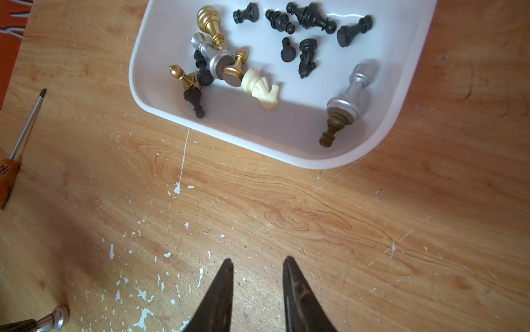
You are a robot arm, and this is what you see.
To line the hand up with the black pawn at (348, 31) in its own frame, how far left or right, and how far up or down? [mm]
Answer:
81 millimeters right, then 111 millimeters up
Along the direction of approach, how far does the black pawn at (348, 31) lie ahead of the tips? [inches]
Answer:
5.6 inches
